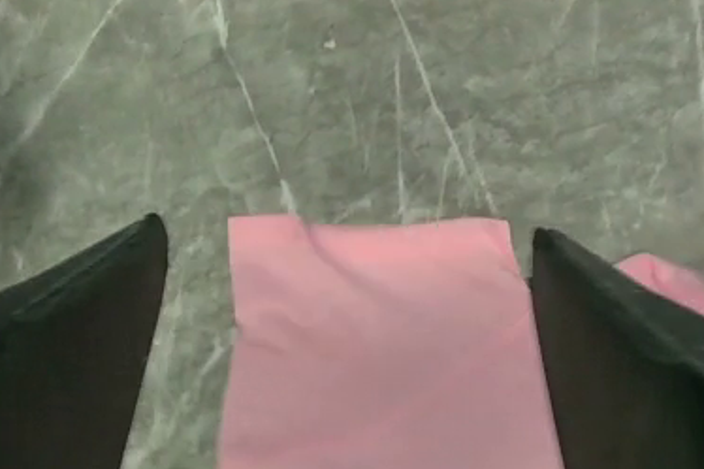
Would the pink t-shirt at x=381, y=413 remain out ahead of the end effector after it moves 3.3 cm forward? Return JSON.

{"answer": true}

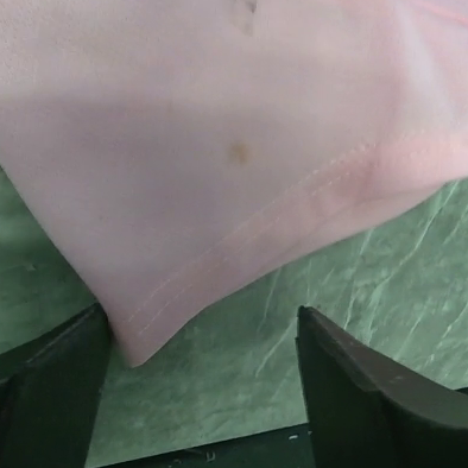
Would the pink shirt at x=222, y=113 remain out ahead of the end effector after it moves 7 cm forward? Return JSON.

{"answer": false}

